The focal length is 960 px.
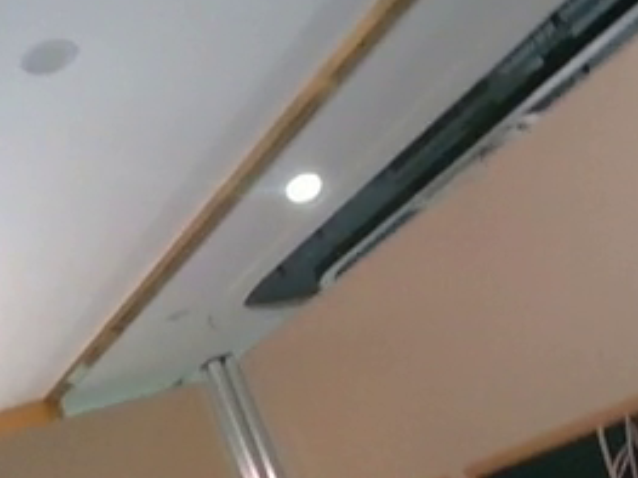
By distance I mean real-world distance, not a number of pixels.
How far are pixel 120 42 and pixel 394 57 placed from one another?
1.13 meters

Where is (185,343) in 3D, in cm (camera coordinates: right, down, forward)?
(-73.3, 56.8, 519.9)

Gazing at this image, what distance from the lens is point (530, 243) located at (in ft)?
2.31

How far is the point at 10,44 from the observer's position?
2220 mm

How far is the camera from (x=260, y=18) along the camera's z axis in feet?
8.64

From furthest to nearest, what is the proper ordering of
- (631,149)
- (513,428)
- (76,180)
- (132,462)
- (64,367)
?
(64,367)
(76,180)
(132,462)
(513,428)
(631,149)

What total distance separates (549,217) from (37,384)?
439.5 cm

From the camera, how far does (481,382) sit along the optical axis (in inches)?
29.97

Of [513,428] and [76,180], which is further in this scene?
[76,180]

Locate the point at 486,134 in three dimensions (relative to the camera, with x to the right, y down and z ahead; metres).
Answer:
(0.658, -0.414, 3.853)

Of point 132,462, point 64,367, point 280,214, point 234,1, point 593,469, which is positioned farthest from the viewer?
point 64,367

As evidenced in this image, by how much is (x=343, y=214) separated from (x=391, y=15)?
5.441ft

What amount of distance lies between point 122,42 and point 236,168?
1.09 metres

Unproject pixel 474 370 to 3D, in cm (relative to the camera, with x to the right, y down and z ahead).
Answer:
(12.2, 10.3, 76.7)

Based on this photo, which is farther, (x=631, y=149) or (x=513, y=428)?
(x=513, y=428)

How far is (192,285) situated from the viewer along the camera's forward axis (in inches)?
174.48

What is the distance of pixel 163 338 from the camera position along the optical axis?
16.373 feet

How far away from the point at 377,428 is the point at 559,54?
3.13 metres

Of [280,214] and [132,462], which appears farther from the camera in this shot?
[280,214]

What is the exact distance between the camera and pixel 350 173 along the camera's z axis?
406.6cm

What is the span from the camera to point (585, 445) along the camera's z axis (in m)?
0.69

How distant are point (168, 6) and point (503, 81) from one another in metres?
1.80

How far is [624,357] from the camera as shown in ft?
2.15
